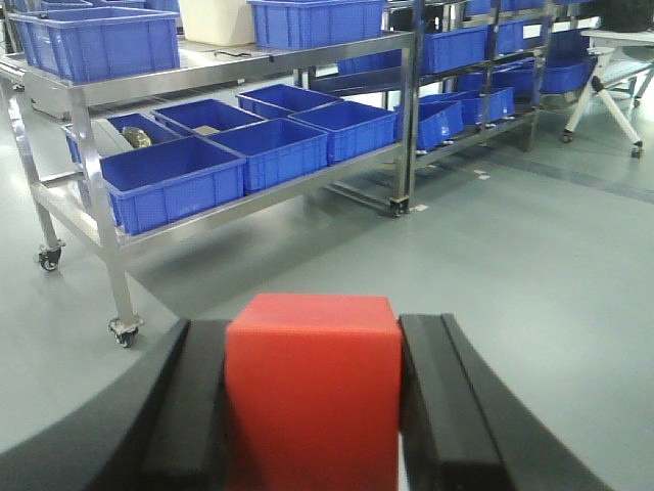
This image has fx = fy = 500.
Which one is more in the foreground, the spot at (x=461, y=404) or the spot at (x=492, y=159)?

the spot at (x=461, y=404)

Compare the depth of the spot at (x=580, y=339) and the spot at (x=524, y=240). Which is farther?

the spot at (x=524, y=240)

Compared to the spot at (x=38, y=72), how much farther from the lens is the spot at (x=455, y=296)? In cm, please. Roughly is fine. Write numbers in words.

forty-two centimetres

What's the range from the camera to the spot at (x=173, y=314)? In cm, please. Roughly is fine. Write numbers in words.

one hundred eighty-four centimetres

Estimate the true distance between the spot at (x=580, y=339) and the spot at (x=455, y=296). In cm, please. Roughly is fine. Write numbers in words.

forty-four centimetres

